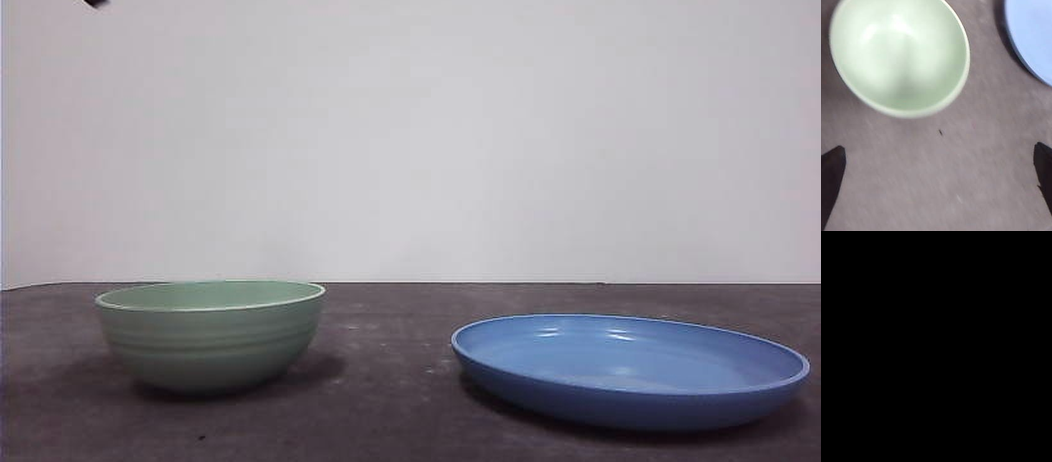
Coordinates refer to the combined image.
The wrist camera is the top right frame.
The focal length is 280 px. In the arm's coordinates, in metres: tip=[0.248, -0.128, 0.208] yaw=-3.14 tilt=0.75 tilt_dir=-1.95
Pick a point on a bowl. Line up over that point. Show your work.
Bowl: pixel (900, 47)
Where the gripper would land: (882, 169)
Offset right in the image ≈ 0.008 m
Offset up in the image ≈ 0.132 m
Image right, in the arm's axes = (cos(yaw), sin(yaw)) = (cos(-3.14), sin(-3.14)) = (-1.000, -0.002)
Image up, in the arm's axes = (-sin(yaw), cos(yaw)) = (0.002, -1.000)
Move = offset right × image right + offset up × image up = 0.008 × (-1.000, -0.002) + 0.132 × (0.002, -1.000) = (-0.008, -0.132) m
New position = tip + move = (0.248, -0.128) + (-0.008, -0.132) = (0.240, -0.260) m
Distance to move = √((-0.008)² + (-0.132)²) = 0.132 m
Already lined up (within 0.02 m)? 0.132 ≥ 0.02, so no
